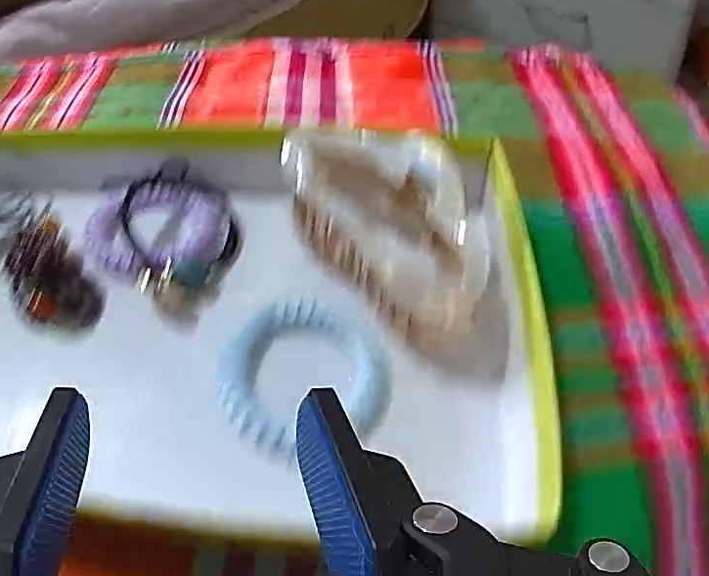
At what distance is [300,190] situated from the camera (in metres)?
0.20

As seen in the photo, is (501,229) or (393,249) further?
(501,229)

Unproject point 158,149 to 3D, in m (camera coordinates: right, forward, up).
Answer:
(-0.079, 0.235, 0.058)

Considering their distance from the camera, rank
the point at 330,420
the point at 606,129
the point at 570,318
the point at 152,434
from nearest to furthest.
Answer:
the point at 330,420, the point at 152,434, the point at 570,318, the point at 606,129

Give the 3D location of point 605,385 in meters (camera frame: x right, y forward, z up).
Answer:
(0.091, 0.199, -0.034)

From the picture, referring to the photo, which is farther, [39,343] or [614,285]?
[614,285]

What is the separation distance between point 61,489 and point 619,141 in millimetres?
293

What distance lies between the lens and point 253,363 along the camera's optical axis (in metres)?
0.19

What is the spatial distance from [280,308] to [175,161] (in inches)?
3.28

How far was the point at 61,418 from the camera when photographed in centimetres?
9.6

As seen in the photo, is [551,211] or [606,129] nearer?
[551,211]

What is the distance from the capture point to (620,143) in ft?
0.93

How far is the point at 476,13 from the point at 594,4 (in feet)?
0.61

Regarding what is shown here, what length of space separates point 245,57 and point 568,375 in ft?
0.78

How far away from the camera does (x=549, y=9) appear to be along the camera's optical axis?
0.75m

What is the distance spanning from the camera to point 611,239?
0.24m

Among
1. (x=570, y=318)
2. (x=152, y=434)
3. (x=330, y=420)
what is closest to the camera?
(x=330, y=420)

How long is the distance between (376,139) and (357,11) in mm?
622

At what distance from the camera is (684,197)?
26.2cm

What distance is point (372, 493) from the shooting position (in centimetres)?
8.9

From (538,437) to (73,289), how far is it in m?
0.16

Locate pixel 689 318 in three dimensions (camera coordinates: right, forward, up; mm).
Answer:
(138, 216, -13)

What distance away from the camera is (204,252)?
21.9cm
